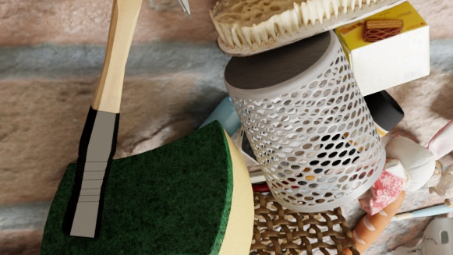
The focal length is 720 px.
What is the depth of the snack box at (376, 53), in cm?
91.6
